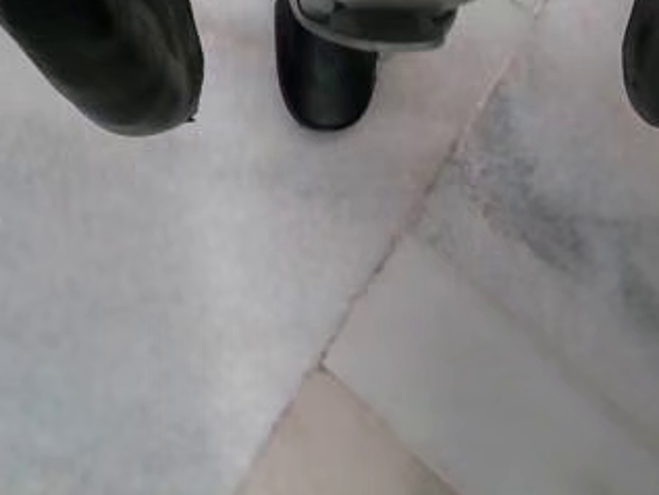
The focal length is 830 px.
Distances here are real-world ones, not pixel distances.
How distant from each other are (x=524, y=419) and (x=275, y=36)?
32.5 centimetres

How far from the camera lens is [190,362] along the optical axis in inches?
23.36

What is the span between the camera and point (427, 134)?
59.8 centimetres

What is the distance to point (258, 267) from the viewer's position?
0.595 m

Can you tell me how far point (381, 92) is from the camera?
1.959ft

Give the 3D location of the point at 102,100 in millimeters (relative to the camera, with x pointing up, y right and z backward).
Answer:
(16, -24, -91)

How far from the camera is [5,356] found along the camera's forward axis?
0.592m

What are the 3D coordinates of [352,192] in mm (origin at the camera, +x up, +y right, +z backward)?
(40, 17, -596)

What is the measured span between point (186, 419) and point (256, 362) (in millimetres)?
60

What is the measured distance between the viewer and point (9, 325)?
1.943ft

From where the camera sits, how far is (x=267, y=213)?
0.595 m

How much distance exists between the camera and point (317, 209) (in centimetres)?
59.6

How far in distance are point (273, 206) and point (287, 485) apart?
192 millimetres

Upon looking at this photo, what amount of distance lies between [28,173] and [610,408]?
1.451 feet

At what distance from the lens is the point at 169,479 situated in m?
0.594

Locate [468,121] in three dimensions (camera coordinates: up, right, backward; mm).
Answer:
(92, 102, -599)

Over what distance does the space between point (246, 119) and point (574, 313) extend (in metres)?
0.274

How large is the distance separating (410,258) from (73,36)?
0.528m
